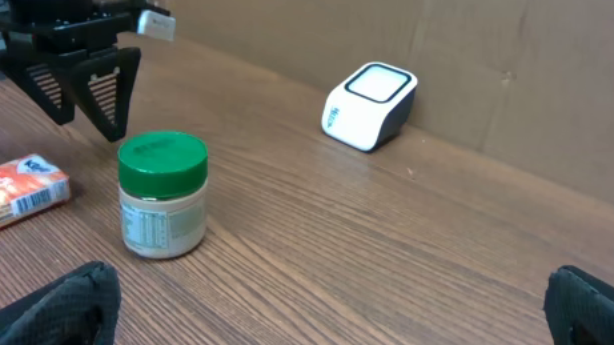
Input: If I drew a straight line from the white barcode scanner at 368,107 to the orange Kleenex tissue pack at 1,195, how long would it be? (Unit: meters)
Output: Taking depth into account, the white barcode scanner at 368,107 and the orange Kleenex tissue pack at 1,195 are 0.388 m apart.
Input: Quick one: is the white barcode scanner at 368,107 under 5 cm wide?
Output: No
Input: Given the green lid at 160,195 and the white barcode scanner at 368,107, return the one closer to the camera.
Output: Depth-wise, of the green lid at 160,195 and the white barcode scanner at 368,107, the nearer is the green lid.
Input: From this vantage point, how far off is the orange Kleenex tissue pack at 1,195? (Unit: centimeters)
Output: From where the picture was taken, the orange Kleenex tissue pack at 1,195 is about 34.8 cm away.
